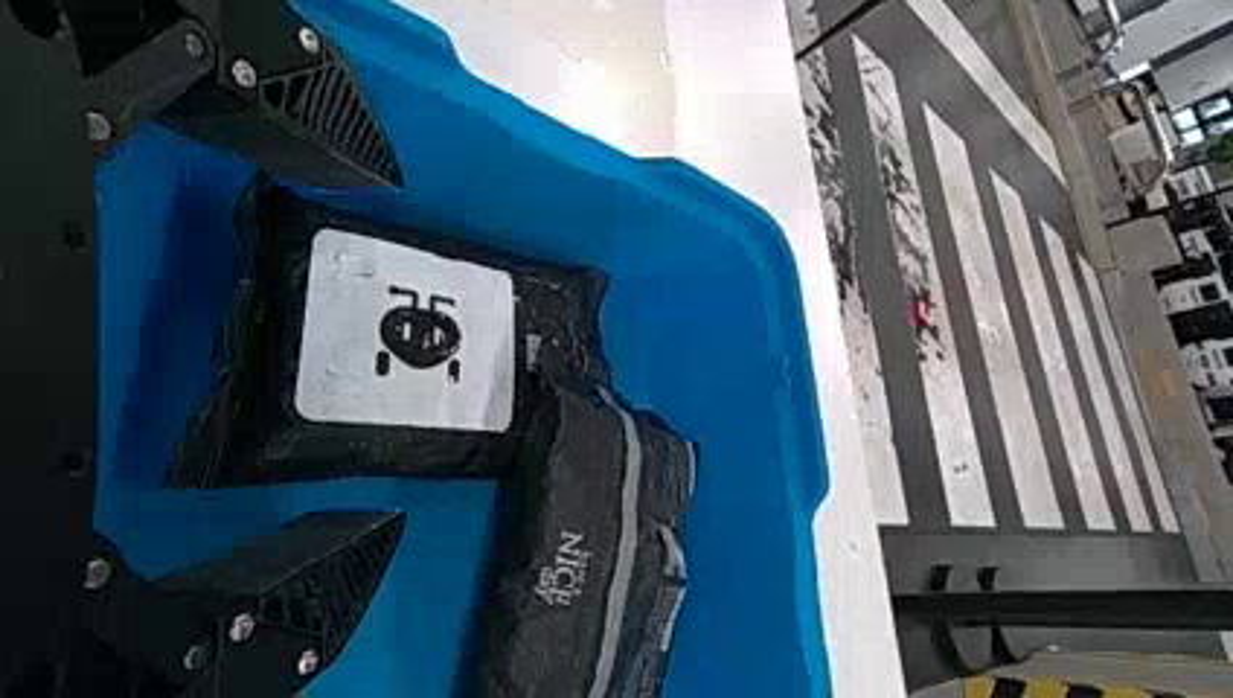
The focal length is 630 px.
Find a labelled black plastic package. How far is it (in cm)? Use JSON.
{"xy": [396, 321], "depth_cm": 18.1}
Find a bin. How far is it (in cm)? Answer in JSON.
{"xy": [524, 187], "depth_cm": 21.7}
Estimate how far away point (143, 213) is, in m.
0.177
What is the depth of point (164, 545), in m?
0.161
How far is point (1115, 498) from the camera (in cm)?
366.8
